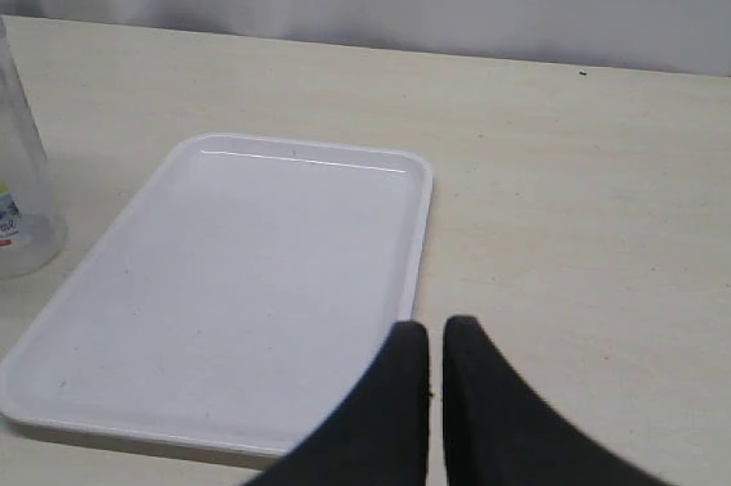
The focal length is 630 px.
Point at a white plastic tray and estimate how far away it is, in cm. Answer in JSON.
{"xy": [245, 291], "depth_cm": 39.4}
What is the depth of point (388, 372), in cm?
9.2
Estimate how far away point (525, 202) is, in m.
0.484
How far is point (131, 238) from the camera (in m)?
0.427
